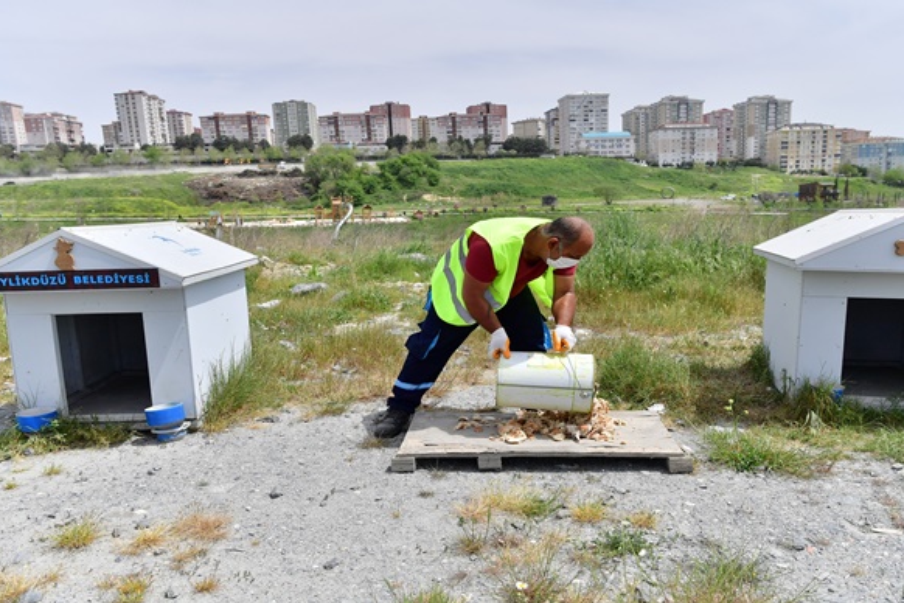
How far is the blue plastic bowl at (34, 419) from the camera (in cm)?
428.5
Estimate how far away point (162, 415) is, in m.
4.254
